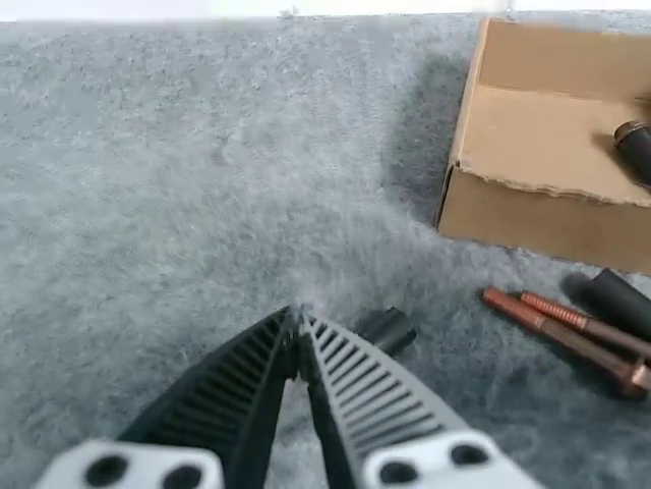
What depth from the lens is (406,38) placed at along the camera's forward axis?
0.349 m

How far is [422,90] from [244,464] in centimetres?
28.0

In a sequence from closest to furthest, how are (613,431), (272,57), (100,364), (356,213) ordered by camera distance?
(613,431) < (100,364) < (356,213) < (272,57)

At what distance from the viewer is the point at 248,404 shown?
93mm

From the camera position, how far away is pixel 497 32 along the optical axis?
29.6cm

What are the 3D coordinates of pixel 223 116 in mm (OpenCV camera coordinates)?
(-67, -85, 304)

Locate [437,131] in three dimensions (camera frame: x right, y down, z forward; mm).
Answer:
(70, -70, 283)

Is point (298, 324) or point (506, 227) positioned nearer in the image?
point (298, 324)

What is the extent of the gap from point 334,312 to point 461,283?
0.061m

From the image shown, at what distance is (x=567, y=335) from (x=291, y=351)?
5.13 inches

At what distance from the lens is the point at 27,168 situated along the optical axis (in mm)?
283

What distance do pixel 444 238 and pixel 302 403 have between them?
107 mm

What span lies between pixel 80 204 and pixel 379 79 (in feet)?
0.680

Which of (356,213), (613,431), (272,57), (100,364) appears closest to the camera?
(613,431)

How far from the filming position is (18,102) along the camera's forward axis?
328 mm

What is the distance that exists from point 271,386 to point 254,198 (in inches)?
6.46

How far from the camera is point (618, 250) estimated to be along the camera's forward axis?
20.9 centimetres

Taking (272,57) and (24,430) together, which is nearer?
(24,430)

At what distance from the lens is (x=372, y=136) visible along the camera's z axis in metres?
0.284

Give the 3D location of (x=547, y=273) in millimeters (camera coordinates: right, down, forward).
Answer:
(105, 13, 217)

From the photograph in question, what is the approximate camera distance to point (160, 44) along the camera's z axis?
363mm

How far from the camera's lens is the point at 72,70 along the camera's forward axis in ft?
1.140

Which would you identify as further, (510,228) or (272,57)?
(272,57)
